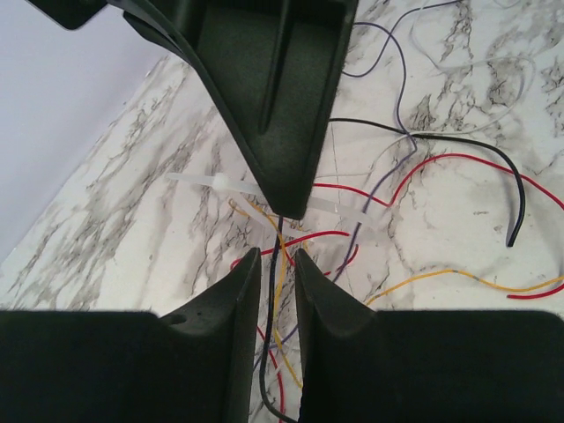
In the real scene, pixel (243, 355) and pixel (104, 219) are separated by 407 millimetres, point to point.
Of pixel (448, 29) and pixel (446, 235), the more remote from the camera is pixel (448, 29).
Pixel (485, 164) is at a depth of 237 millimetres.
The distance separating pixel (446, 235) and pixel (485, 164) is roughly 60 millimetres.
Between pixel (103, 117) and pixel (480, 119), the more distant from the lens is pixel (103, 117).
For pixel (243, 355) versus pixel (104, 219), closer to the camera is pixel (243, 355).
